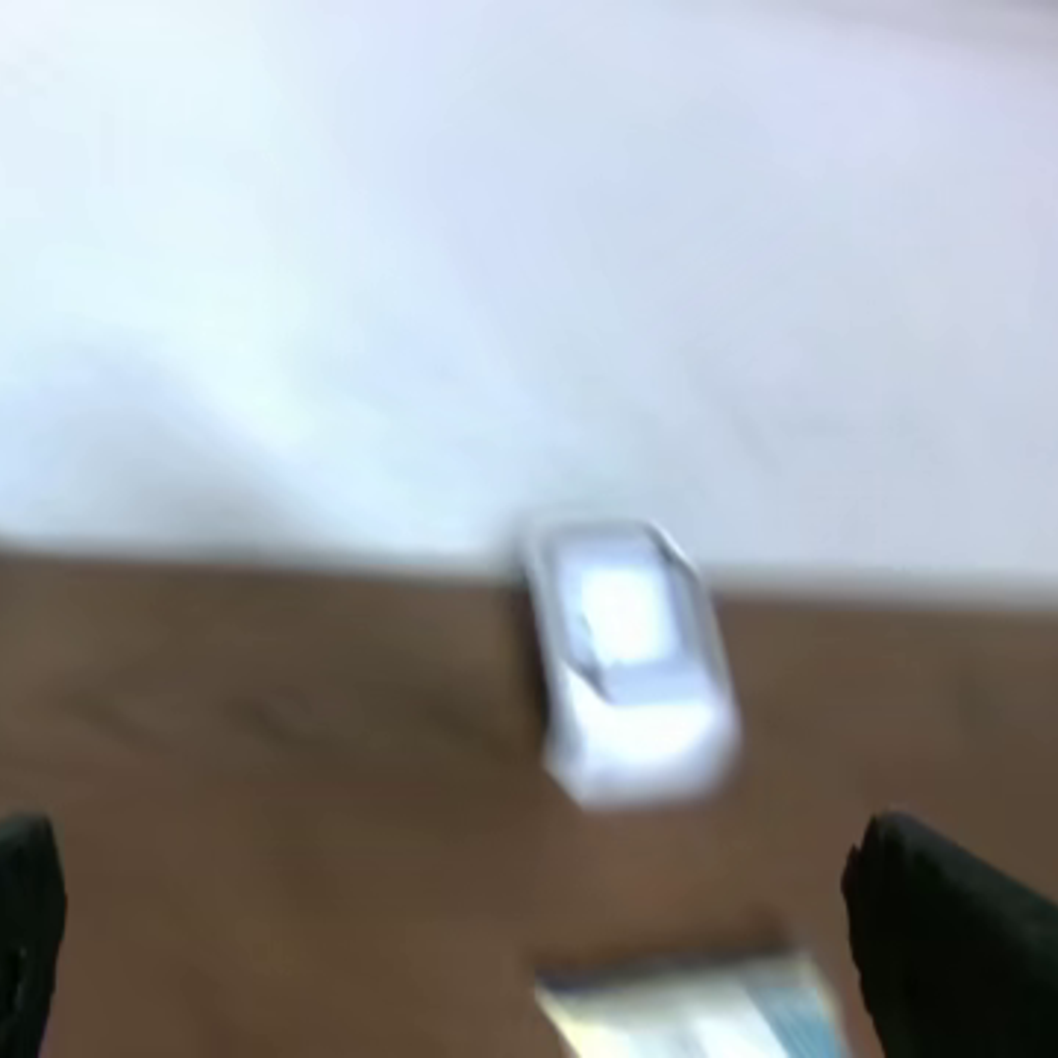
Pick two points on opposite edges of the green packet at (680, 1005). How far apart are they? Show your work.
True span ≈ 14.5 cm
Opposite edges: (542, 1005), (836, 1005)
Span in pixels = 836 - 542 = 294 px
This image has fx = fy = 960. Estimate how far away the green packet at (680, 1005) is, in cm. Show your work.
Distance from the camera = focal length × true span / span in pixels = 960 × 14.5 / 294 = 47.3 cm
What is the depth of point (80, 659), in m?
0.524
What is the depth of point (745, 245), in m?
0.421
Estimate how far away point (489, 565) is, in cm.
58.6
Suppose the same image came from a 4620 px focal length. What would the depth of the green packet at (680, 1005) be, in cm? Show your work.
Distance from the camera = focal length × true span / span in pixels = 4620 × 14.5 / 294 = 227.9 cm
